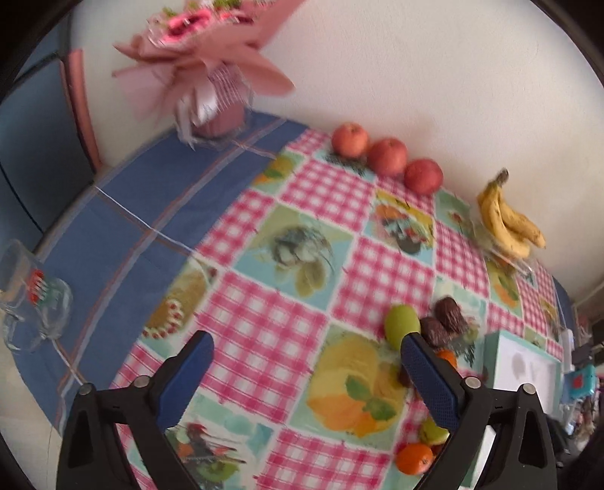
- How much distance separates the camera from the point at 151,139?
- 349 mm
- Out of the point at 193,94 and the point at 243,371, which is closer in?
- The point at 243,371
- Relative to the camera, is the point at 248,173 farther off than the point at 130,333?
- Yes
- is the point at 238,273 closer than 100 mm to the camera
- No
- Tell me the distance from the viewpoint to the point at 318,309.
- 241 mm
